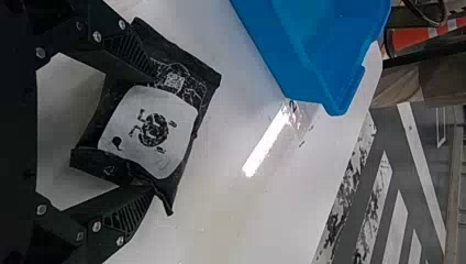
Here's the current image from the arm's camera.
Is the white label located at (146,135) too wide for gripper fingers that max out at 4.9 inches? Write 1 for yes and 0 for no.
0
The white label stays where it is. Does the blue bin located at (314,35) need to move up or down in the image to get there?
down
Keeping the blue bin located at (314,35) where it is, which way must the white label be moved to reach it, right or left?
right
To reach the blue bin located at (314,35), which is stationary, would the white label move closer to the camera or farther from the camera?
farther
